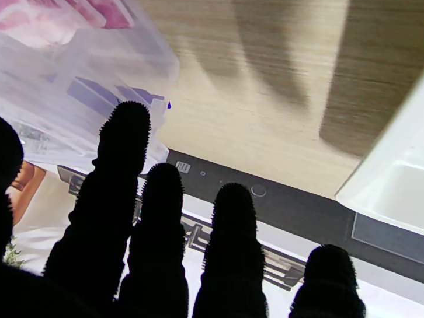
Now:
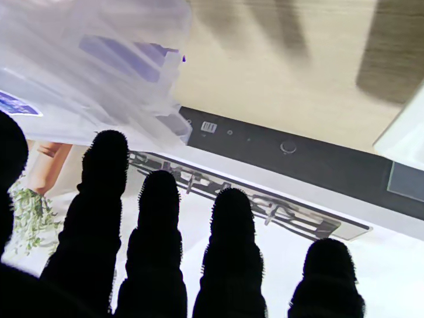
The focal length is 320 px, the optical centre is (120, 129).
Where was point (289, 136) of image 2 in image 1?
[259, 180]
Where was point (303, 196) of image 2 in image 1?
[272, 241]
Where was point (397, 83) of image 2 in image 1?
[355, 137]
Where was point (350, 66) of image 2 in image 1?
[313, 120]
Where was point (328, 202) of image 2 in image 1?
[296, 247]
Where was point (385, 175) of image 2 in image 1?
[348, 222]
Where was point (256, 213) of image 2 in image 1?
hidden
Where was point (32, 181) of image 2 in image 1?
out of view
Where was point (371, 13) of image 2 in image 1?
[330, 75]
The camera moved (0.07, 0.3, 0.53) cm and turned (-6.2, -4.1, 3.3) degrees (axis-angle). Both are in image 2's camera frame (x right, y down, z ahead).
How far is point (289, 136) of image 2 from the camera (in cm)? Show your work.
Match in image 1: (259, 180)
Lens distortion: small
With the camera's turn undone = (259, 180) rotated by (6.2, 4.1, -3.3) degrees = (287, 137)
Shift in x = 287 - 289 = -2 px, too small to triangulate
Depth ~ 50.0 cm
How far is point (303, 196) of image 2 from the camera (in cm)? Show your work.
Match in image 1: (272, 241)
Lens distortion: small
With the camera's turn undone = (272, 241) rotated by (6.2, 4.1, -3.3) degrees = (301, 197)
Shift in x = 301 - 303 = -2 px, too small to triangulate
Depth ~ 46.7 cm
